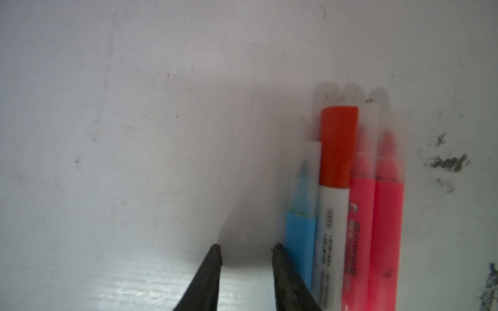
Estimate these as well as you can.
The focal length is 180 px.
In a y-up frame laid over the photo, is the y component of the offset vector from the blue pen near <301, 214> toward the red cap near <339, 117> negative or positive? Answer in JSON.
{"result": "positive"}

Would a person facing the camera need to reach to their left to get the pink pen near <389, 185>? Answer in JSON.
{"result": "yes"}

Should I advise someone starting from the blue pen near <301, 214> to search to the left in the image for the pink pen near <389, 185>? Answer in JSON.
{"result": "no"}

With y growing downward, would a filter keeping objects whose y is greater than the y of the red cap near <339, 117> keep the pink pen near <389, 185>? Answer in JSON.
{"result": "yes"}

